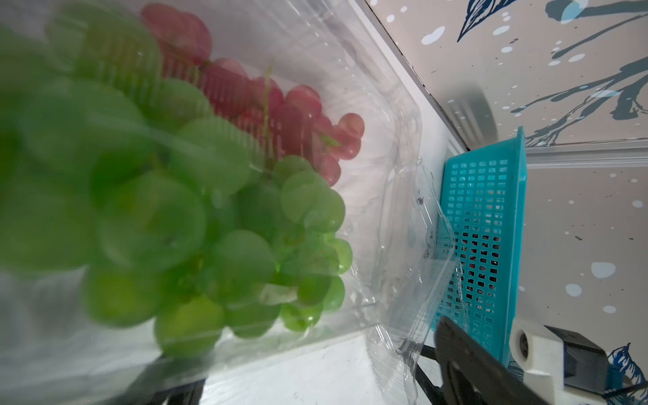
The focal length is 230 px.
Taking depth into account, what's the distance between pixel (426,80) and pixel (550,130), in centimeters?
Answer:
32.3cm.
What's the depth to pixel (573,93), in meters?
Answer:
0.358m.
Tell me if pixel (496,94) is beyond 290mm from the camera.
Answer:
Yes.
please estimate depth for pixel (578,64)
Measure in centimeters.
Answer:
30.3cm.
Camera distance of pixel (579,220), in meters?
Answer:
0.487m.
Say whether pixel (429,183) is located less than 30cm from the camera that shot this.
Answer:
No.
